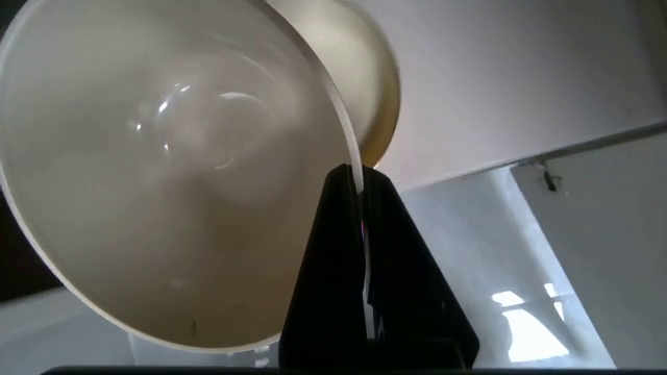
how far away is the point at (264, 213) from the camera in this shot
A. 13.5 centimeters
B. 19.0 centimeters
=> B
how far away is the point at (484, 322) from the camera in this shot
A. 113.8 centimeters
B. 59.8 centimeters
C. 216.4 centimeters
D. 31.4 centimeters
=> B
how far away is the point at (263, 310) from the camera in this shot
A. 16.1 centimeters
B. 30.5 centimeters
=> A
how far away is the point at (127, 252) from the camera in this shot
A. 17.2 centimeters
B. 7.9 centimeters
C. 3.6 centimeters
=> A
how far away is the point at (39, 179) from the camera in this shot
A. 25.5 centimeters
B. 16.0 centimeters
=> B
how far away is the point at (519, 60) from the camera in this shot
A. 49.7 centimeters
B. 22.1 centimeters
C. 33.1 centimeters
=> B
